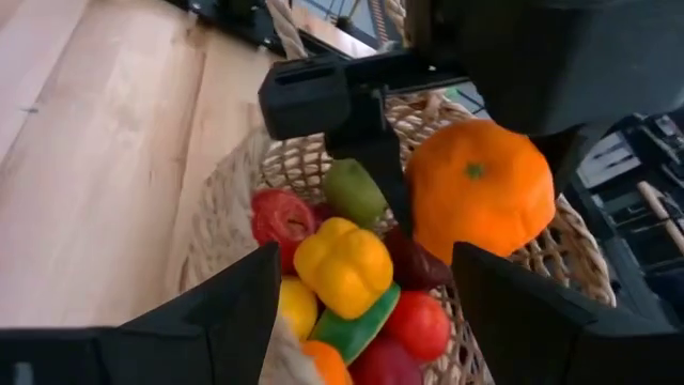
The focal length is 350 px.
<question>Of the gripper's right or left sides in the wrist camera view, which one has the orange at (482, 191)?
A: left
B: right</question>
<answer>B</answer>
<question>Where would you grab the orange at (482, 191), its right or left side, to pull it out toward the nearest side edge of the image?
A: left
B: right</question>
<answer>B</answer>
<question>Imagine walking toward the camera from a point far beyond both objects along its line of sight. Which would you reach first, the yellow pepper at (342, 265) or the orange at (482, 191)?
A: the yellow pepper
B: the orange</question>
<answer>A</answer>
